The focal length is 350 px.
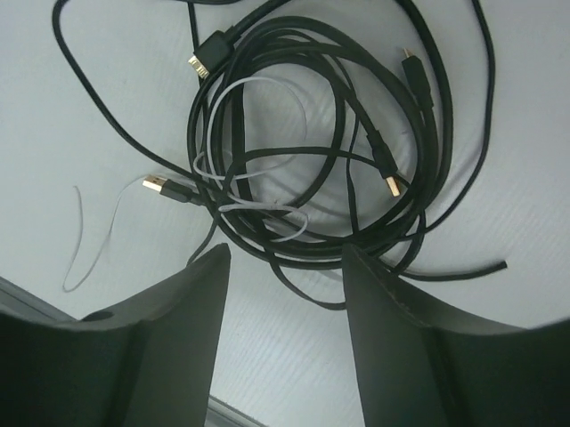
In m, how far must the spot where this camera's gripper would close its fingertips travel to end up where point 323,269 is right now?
0.08

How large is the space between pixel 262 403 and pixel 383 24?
0.29 m

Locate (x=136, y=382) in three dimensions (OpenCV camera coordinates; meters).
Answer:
(-0.027, 0.030, 0.062)

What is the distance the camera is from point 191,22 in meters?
0.21

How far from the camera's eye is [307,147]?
0.696 ft

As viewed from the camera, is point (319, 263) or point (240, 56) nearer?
point (240, 56)

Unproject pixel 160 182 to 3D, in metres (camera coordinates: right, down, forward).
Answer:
(-0.085, -0.024, 0.235)

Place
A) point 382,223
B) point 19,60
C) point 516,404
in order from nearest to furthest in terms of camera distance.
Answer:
point 516,404, point 382,223, point 19,60

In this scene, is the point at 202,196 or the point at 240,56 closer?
the point at 240,56

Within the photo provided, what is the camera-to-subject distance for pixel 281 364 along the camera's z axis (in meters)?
0.27

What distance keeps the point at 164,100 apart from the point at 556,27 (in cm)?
22.6

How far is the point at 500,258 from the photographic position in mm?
213

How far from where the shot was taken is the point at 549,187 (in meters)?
0.20

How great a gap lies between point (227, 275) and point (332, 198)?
96 mm

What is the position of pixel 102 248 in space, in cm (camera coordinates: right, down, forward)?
(-14.5, 2.4, 27.4)

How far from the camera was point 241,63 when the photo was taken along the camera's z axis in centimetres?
20.0

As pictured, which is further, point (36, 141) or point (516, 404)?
point (36, 141)

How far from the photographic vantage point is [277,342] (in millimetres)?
265

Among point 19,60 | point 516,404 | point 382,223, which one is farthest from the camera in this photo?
point 19,60

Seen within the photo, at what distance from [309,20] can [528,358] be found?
196 mm

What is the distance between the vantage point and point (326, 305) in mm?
236

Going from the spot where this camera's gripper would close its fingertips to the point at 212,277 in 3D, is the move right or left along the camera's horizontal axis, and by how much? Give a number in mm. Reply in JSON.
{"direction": "left", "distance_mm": 24}

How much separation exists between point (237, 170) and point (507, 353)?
191mm

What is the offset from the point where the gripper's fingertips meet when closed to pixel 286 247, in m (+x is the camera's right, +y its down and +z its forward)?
(0.002, 0.002, 0.075)

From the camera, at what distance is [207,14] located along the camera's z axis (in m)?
0.21

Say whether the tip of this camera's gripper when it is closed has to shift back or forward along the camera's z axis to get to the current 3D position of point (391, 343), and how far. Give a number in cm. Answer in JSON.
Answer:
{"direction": "back", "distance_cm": 6.7}

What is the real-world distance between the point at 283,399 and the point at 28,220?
0.25 meters
